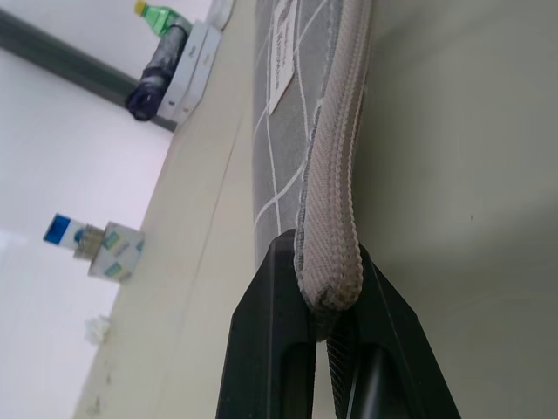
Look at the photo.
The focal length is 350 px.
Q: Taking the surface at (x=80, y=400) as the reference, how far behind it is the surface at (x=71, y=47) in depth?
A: Estimated 0.315 m.
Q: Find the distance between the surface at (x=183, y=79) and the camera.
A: 0.550 m from the camera.
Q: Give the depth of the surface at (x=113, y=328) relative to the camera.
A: Roughly 0.498 m.
